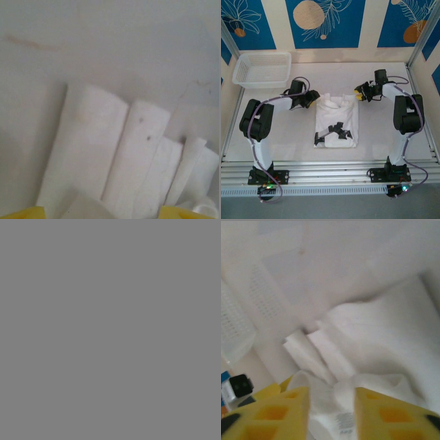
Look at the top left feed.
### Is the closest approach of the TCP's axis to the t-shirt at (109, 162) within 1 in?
yes

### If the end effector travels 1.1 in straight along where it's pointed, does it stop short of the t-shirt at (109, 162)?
yes

